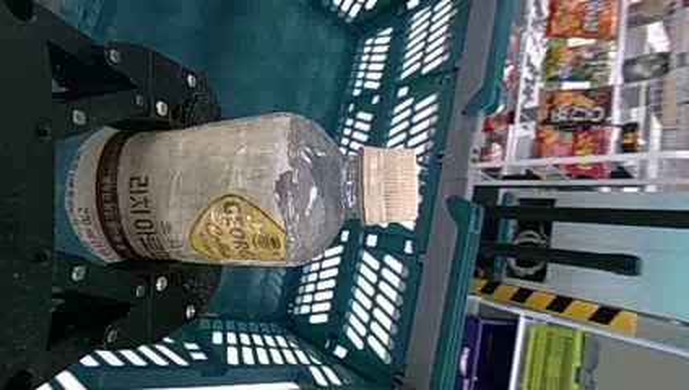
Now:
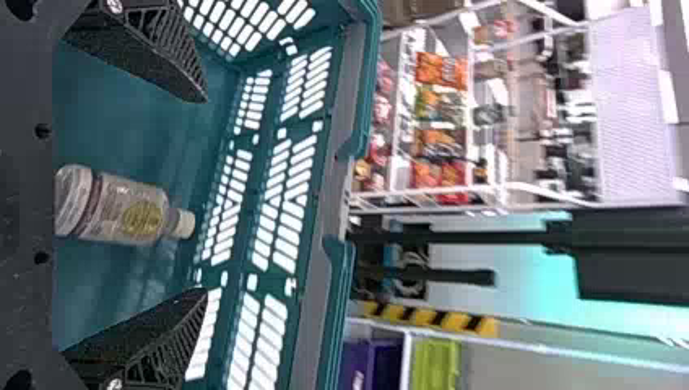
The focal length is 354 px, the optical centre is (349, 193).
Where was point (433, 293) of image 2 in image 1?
[554, 276]
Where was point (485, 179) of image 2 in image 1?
[634, 147]
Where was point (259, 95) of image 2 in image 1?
[378, 54]
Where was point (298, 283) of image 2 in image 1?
[418, 245]
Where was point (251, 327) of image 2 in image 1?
[369, 282]
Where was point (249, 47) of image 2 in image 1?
[369, 6]
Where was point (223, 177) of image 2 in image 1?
[343, 139]
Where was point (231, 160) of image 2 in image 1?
[351, 122]
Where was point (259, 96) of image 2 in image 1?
[378, 56]
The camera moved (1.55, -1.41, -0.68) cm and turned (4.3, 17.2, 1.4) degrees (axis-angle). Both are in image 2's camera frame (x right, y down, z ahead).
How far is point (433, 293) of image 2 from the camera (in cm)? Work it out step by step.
In image 1: (554, 276)
Lens distortion: small
Without the rotation = (554, 276) rotated by (-4.3, -17.2, -1.4) degrees = (434, 290)
Parallax in y = 290 − 293 = -3 px, too small to triangulate
Estimated depth ≈ 204.7 cm
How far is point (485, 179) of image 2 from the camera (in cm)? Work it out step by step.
In image 1: (634, 147)
Lens distortion: small
Without the rotation = (634, 147) rotated by (-4.3, -17.2, -1.4) degrees = (488, 175)
Parallax in y = 175 − 179 = -4 px, too small to triangulate
Estimated depth ≈ 115.9 cm
